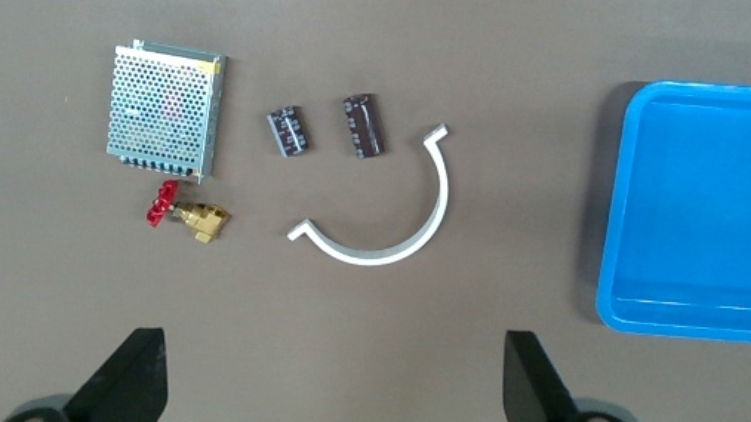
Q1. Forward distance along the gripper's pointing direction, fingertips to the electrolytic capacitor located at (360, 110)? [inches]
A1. 16.4

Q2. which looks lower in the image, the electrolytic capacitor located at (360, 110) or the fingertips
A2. the fingertips

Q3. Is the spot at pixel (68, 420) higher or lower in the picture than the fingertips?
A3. lower

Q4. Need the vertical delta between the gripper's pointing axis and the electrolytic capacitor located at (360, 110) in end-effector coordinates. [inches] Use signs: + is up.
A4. +2.4

